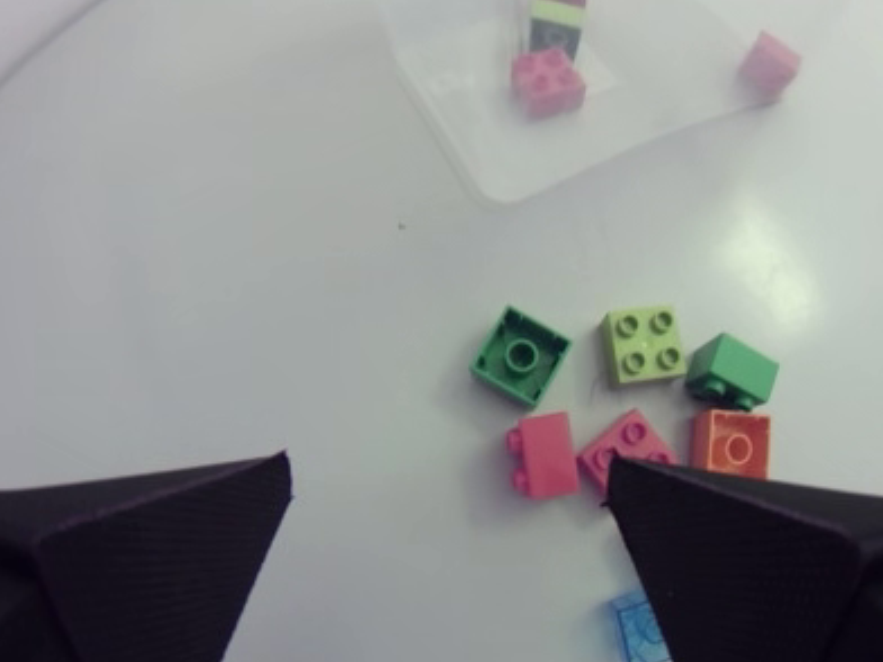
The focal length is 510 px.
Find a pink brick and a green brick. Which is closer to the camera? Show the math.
Pink brick: pixel (541, 442), depth ~ 18.7 cm
Green brick: pixel (521, 354), depth ~ 21.4 cm
Depths: 18.7 < 21.4
Answer: pink brick
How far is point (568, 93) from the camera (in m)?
0.260
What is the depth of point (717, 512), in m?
0.067
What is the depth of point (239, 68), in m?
0.294
